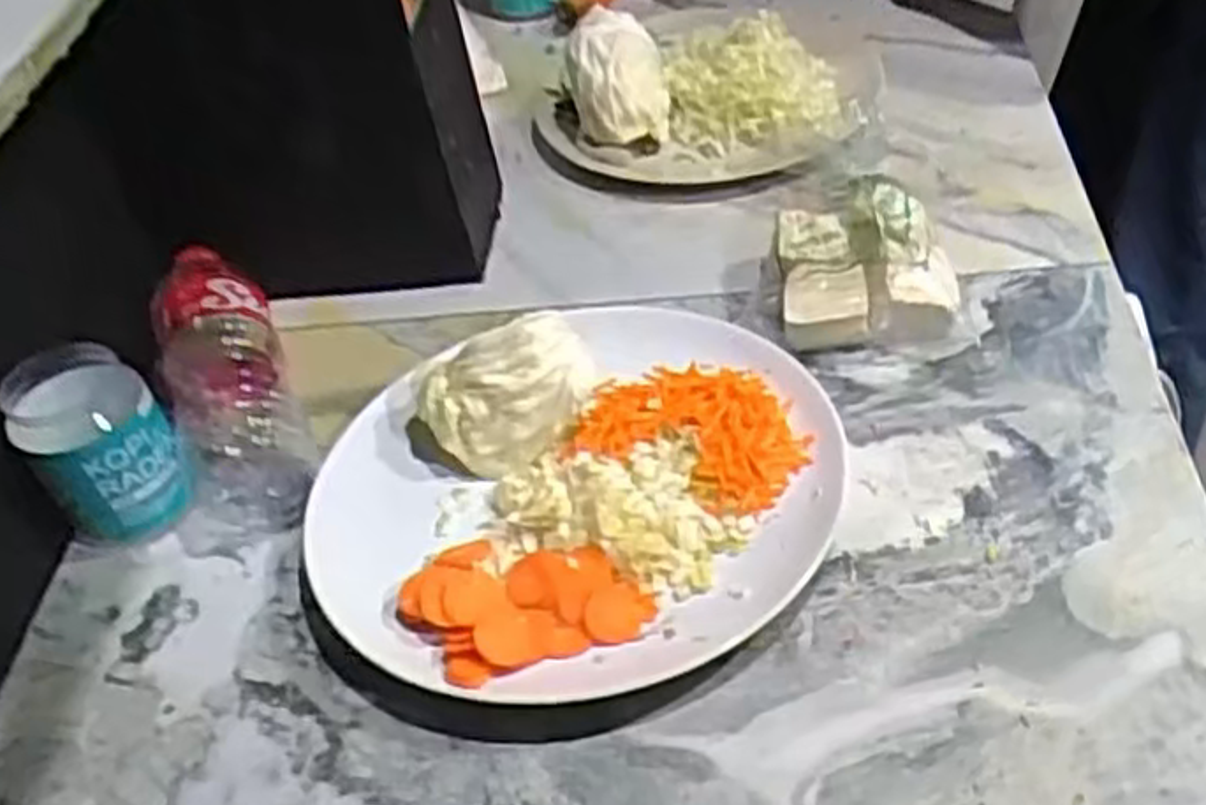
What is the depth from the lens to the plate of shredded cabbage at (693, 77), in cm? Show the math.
Edge pixels: (538, 108), (875, 106)
True span across the view ≈ 23.7 cm
Apparent span = √((875 - 538)² + (108 - 106)²) = 337 px
Focal length ≈ 1210 px
Distance = focal length · true span / apparent span = 1210 · 23.7 / 337 = 85.1 cm
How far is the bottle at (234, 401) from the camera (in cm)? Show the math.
Edge pixels: (207, 246), (246, 545)
True span across the view ≈ 16.5 cm
Apparent span = √((246 - 207)² + (545 - 246)²) = 302 px
Distance = focal length · true span / apparent span = 1210 · 16.5 / 302 = 66.1 cm
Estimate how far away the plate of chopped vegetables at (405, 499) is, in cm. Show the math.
Edge pixels: (304, 516), (841, 516)
True span across the view ≈ 26.9 cm
Apparent span = 841 - 304 = 537 px
Distance = focal length · true span / apparent span = 1210 · 26.9 / 537 = 60.6 cm
